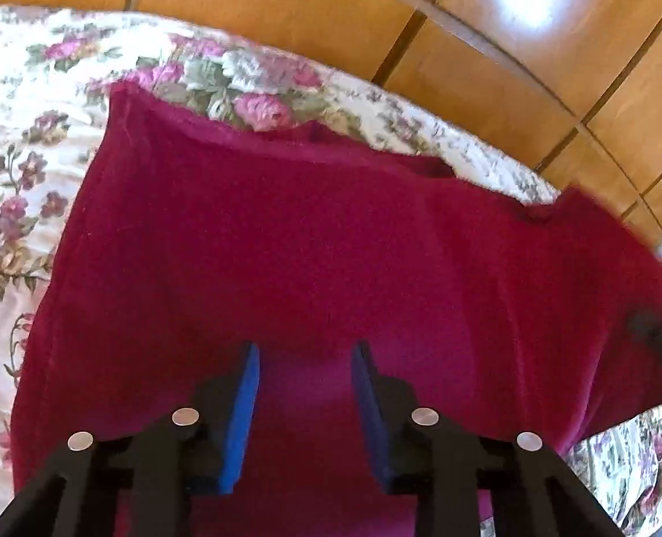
farther of the spot at (x=417, y=464) and the spot at (x=114, y=147): The spot at (x=114, y=147)
the spot at (x=342, y=40) camera distance: 40.8 cm
depth at the spot at (x=301, y=86): 30.2 cm
the spot at (x=295, y=380) depth: 13.3 cm
closest to lens, the spot at (x=304, y=237) or the spot at (x=140, y=223): The spot at (x=140, y=223)
